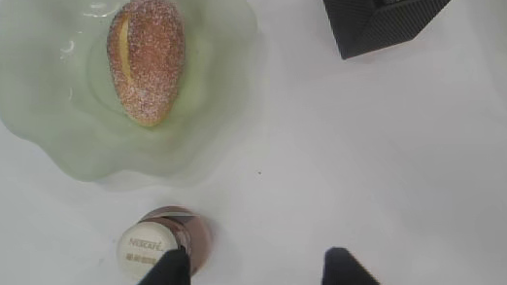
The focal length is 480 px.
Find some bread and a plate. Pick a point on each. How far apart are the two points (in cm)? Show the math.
Bread: at (146, 32), depth ≈ 38.3 cm
Plate: at (57, 100), depth ≈ 42.1 cm
Difference across the image ≈ 9.9 cm
Depth difference = 42.1 - 38.3 = 3.8 cm
Straight-line distance = √(difference across the image² + depth difference²) = √(9.9² + 3.8²) = 10.6 cm
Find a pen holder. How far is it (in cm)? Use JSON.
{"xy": [366, 24], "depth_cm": 37.1}
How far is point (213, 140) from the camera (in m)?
0.44
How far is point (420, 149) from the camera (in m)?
0.44
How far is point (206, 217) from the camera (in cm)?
43.0
